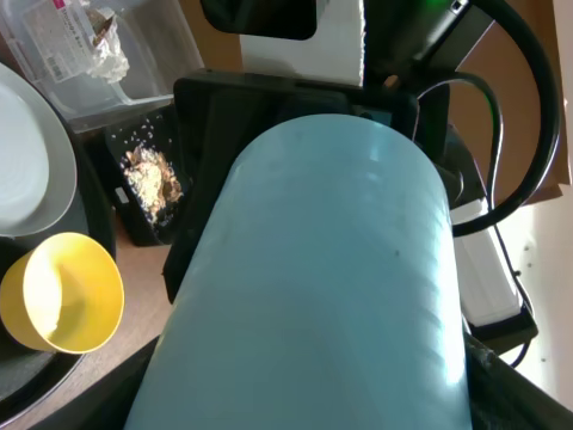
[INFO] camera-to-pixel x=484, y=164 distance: 33.9 inches.
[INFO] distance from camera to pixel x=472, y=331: 14.9 inches.
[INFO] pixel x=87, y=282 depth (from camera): 17.6 inches.
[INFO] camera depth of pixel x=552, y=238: 94.0 inches.
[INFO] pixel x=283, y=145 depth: 4.0 inches.
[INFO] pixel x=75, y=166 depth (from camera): 18.6 inches.
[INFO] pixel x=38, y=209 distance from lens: 17.0 inches.
